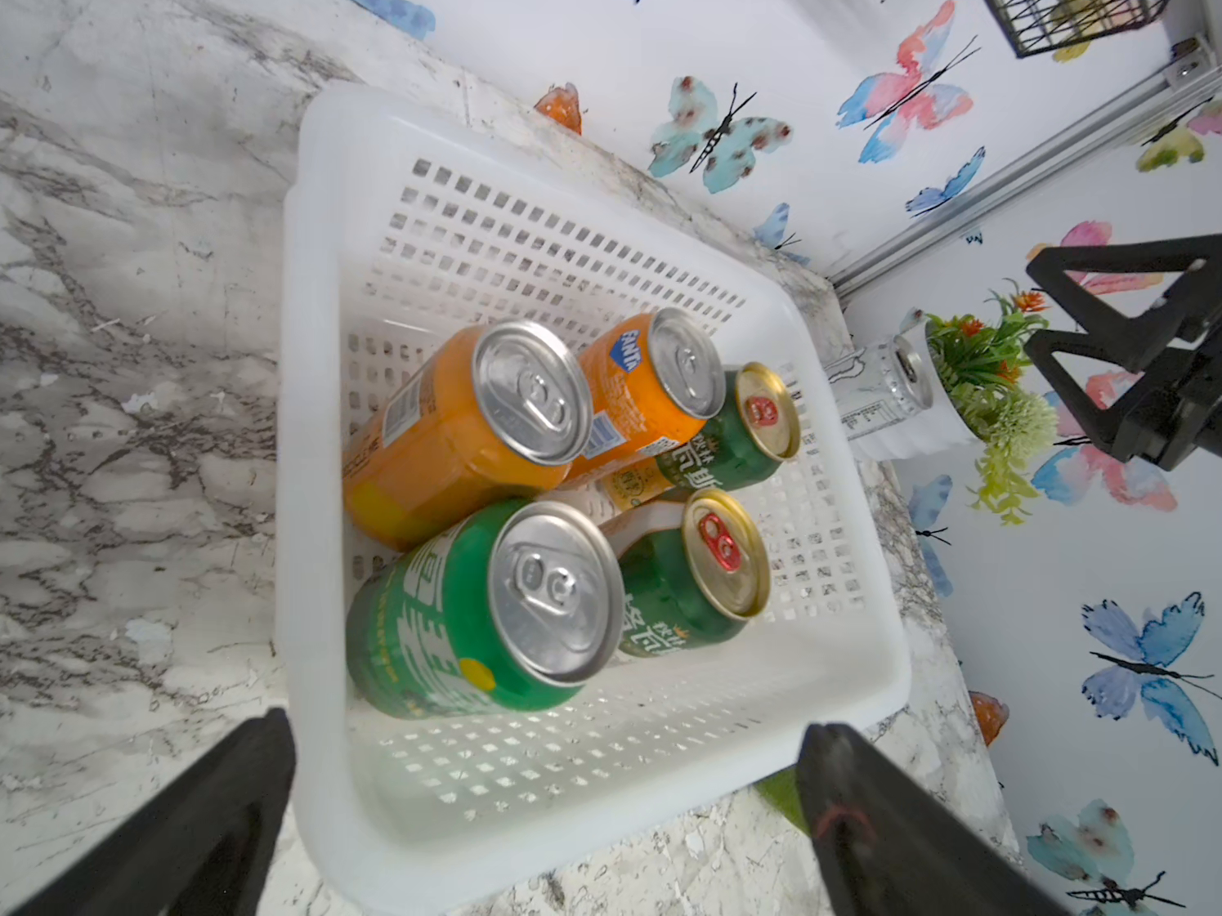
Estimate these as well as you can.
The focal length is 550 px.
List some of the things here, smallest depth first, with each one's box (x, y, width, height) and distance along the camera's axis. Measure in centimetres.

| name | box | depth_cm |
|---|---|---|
| green soda can | [347, 498, 276, 221] | 16.5 |
| green object | [346, 499, 234, 220] | 17.6 |
| orange soda can | [342, 320, 250, 231] | 18.6 |
| green soda can | [607, 489, 164, 168] | 21.8 |
| green object | [620, 529, 127, 128] | 22.5 |
| orange soda can | [566, 308, 160, 178] | 24.7 |
| white plastic basket | [275, 84, 634, 830] | 26.6 |
| green soda can | [593, 363, 208, 149] | 28.7 |
| green object | [655, 404, 128, 86] | 28.9 |
| potted plant | [924, 280, 134, 245] | 51.7 |
| green object | [956, 389, 102, 136] | 51.8 |
| green object | [927, 280, 122, 120] | 52.9 |

